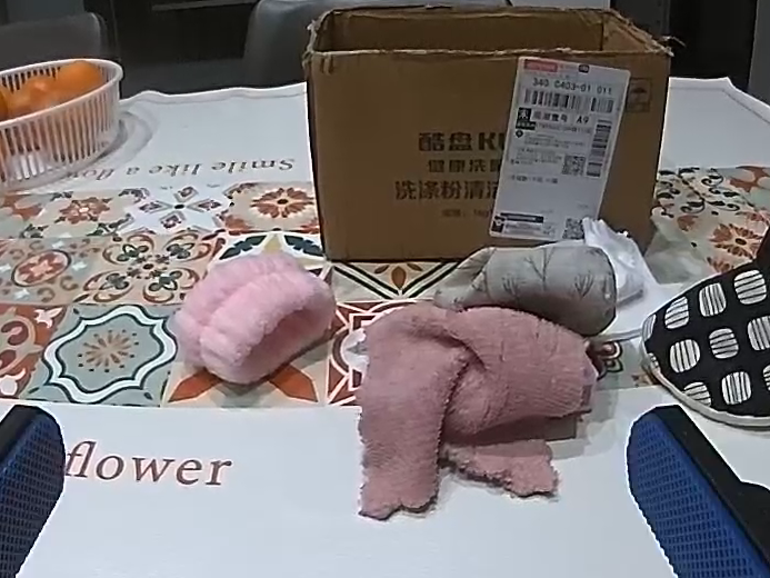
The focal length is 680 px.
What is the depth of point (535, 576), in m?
0.25
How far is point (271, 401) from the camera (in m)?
0.35
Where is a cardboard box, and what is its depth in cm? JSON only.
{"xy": [411, 90], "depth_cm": 40.7}
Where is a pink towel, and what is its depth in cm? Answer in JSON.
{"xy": [461, 391], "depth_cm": 30.8}
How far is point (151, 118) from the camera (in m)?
0.79
